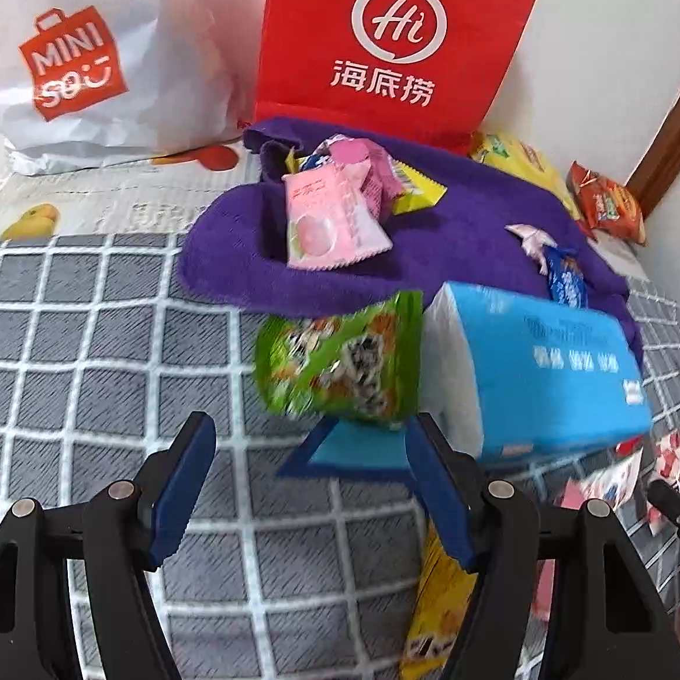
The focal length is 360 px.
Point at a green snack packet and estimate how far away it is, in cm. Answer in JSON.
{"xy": [340, 364], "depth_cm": 14.2}
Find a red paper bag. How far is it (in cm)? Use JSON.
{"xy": [393, 31], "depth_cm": 22.2}
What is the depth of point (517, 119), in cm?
37.9
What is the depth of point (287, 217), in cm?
19.4
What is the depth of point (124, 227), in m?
0.223
